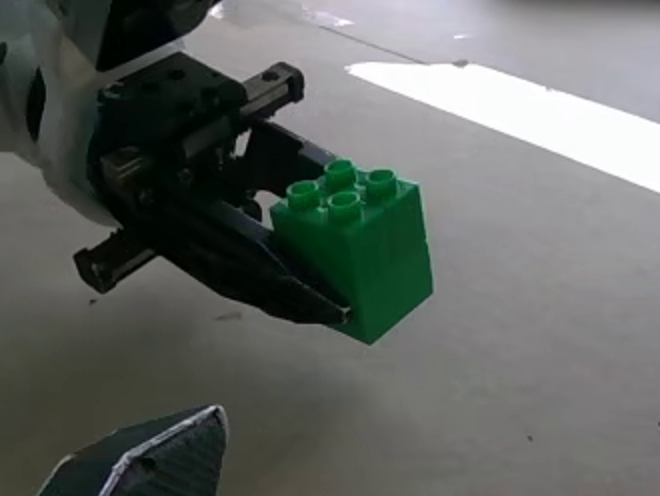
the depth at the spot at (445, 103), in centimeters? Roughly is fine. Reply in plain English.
The range from the camera to the spot at (445, 103) is 42 centimeters.

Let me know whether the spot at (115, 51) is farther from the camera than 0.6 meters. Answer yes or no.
No.

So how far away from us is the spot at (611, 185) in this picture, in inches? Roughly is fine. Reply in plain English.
From the lens, the spot at (611, 185) is about 13 inches away.

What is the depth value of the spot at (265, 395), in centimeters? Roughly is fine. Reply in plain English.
Measured from the camera, the spot at (265, 395) is 24 centimeters away.

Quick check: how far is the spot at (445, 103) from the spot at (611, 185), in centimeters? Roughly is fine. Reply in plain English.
The segment joining the spot at (445, 103) and the spot at (611, 185) has a length of 12 centimeters.

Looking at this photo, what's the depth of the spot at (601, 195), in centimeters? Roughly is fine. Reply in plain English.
The spot at (601, 195) sits 32 centimeters from the camera.

